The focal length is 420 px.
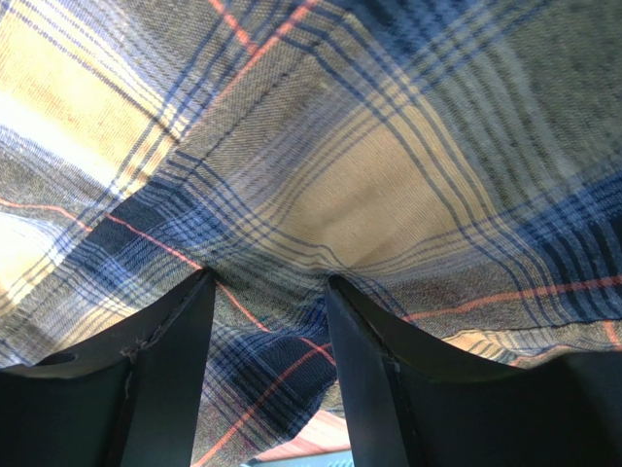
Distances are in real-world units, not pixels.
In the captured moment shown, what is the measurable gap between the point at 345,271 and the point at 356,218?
2.2cm

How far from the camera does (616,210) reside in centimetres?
11.1

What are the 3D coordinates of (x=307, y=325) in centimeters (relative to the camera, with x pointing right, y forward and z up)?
(-0.2, 15.6, -3.4)

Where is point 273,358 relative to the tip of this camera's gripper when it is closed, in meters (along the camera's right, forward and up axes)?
(-0.001, 0.017, -0.033)

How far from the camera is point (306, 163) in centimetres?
11.4

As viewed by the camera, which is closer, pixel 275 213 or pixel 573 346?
pixel 275 213

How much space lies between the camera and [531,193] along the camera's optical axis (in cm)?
11.2

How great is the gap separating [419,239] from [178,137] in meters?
0.075

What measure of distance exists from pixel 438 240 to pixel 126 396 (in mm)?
91

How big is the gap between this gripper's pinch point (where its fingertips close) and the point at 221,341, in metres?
0.036

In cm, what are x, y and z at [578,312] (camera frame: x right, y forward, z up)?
(8.2, 13.6, -2.4)

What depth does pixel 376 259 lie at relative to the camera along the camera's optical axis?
0.130 metres

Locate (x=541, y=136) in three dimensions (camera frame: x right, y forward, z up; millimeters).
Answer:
(55, 104, 23)

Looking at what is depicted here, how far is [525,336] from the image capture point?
0.147 metres

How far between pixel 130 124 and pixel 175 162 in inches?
0.64

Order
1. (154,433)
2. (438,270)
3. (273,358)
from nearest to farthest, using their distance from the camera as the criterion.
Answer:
(154,433) → (438,270) → (273,358)

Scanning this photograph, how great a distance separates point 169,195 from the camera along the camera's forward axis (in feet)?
0.411

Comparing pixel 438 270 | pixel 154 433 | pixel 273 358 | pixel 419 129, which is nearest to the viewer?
pixel 154 433

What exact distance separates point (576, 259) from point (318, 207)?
73 mm

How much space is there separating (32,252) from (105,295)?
0.034 metres

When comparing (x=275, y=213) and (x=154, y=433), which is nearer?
(x=154, y=433)

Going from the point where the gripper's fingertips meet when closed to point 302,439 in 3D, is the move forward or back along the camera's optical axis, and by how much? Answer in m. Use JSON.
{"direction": "forward", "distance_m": 0.127}

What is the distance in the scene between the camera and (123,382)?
0.209 feet

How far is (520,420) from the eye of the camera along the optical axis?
1.72 inches

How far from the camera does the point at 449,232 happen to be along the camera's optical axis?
121 mm

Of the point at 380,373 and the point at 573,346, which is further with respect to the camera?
the point at 573,346

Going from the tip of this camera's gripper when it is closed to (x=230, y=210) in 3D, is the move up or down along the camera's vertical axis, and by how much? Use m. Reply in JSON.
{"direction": "up", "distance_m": 0.023}
